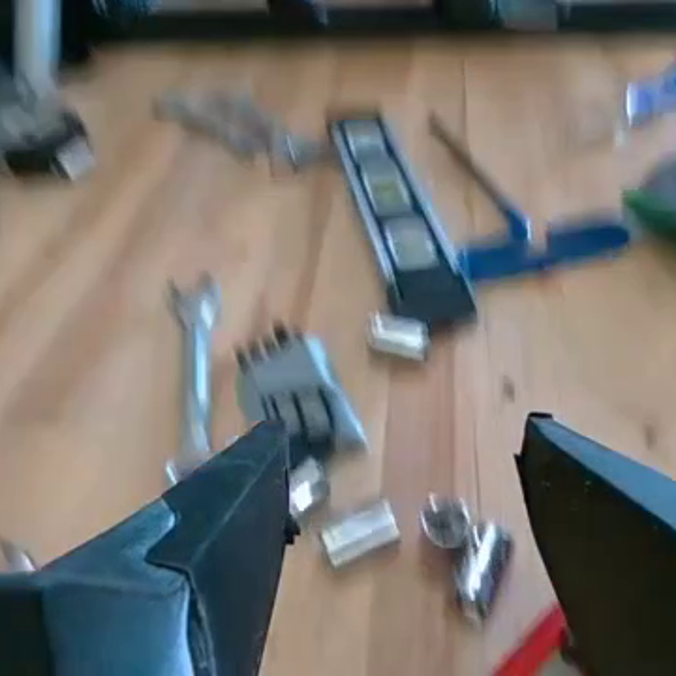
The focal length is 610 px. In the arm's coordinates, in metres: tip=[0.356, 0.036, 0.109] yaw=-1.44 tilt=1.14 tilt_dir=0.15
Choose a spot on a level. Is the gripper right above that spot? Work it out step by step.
Level: pixel (400, 215)
Where the gripper would land: (405, 666)
Offset right in the image ≈ 0.011 m
Offset up in the image ≈ 0.232 m
Image right, in the arm's axes = (cos(yaw), sin(yaw)) = (cos(-1.44), sin(-1.44)) = (0.130, -0.991)
Image up, in the arm's axes = (-sin(yaw), cos(yaw)) = (0.991, 0.130)
Move = offset right · image right + offset up · image up = 0.011 · (0.130, -0.991) + 0.232 · (0.991, 0.130) = (0.231, 0.019) m
Goal = tip + move = (0.356, 0.036) + (0.231, 0.019) = (0.587, 0.055) m
Distance to move = √(0.231² + 0.019²) = 0.232 m
Lined up (within 0.02 m)? 0.232 ≥ 0.02, so no
